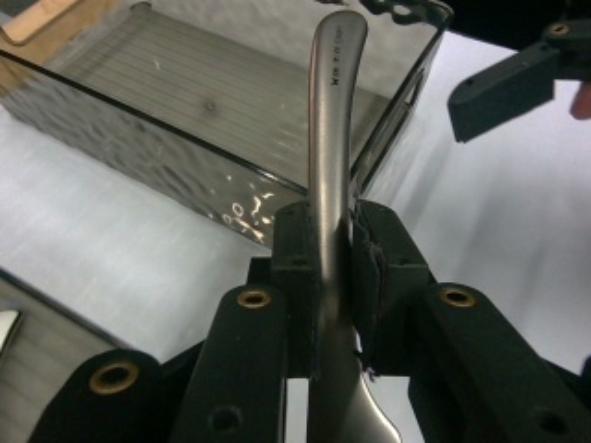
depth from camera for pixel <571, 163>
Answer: Roughly 26.7 cm
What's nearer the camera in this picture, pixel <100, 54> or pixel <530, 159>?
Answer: Pixel <530, 159>
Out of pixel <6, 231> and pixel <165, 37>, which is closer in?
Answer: Pixel <6, 231>
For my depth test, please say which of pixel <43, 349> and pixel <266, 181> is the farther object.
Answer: Pixel <43, 349>
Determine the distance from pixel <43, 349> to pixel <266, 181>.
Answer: Roughly 14.7 cm
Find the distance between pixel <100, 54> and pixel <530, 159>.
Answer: Roughly 32.8 cm
